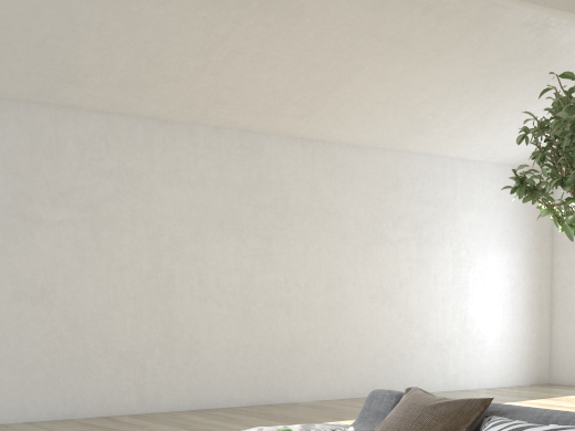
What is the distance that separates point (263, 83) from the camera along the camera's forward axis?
9.30 meters

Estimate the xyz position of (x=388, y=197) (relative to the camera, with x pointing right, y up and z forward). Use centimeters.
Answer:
(114, 20, 1110)

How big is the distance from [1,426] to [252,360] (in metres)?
2.66

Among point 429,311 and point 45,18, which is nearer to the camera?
point 45,18

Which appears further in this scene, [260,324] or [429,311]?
[429,311]

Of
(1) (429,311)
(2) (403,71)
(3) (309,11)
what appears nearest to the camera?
(3) (309,11)

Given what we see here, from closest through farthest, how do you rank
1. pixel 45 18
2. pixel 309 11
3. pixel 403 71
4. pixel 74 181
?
pixel 45 18 → pixel 309 11 → pixel 74 181 → pixel 403 71

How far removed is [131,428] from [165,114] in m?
3.02

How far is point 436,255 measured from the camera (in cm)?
1148

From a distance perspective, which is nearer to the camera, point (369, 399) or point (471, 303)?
point (369, 399)

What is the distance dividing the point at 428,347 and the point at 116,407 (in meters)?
3.98

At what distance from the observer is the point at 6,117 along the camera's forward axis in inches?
341

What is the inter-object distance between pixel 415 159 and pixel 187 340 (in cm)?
359

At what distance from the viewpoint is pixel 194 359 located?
9.51 metres

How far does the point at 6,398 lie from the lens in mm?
8424

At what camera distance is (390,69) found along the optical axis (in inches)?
376

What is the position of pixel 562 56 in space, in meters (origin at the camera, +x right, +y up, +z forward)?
(2.75, 1.57, 10.02)

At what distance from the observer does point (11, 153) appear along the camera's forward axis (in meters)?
8.65

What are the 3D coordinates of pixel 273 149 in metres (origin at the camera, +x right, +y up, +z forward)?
(-0.14, 0.66, 10.24)

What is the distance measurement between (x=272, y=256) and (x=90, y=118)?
231 cm

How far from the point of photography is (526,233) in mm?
12414

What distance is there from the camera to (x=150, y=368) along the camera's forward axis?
9236mm

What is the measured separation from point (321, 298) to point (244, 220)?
1.24 metres
